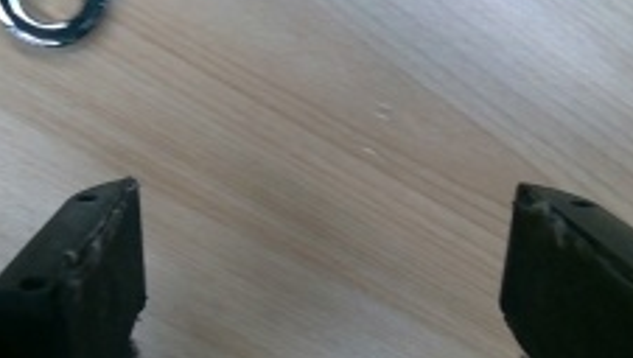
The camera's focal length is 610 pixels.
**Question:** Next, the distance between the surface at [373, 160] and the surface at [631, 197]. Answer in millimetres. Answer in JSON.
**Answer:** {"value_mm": 64}

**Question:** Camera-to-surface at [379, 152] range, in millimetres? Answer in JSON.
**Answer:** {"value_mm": 138}

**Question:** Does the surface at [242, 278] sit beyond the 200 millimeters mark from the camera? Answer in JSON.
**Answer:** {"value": false}

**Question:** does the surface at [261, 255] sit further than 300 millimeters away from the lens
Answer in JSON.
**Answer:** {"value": false}

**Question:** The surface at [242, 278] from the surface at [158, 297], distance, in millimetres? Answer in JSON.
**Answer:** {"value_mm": 19}

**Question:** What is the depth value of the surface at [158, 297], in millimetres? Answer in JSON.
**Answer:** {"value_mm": 133}

